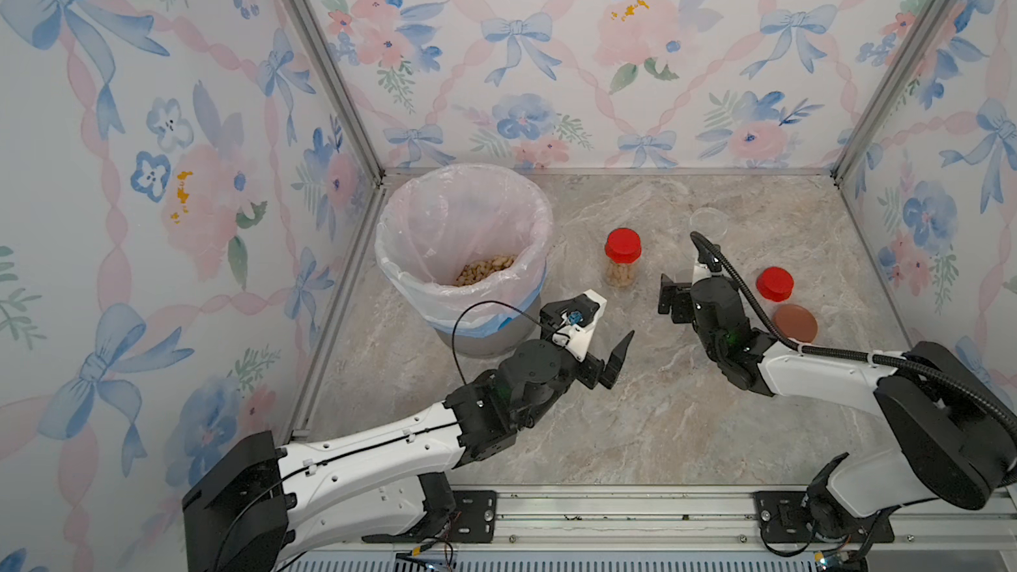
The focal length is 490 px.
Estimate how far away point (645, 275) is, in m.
1.042
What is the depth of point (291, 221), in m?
0.910
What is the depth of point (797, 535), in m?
0.739
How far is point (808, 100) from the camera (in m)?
1.111
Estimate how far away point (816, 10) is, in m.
0.950
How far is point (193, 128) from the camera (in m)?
0.669
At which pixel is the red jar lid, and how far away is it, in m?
(775, 283), 1.013 m
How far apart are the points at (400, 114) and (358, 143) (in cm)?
12.8
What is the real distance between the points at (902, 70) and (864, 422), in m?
0.704
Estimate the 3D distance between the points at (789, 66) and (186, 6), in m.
1.055
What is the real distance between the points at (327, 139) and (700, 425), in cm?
95.3
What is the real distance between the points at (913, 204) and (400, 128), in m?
1.149
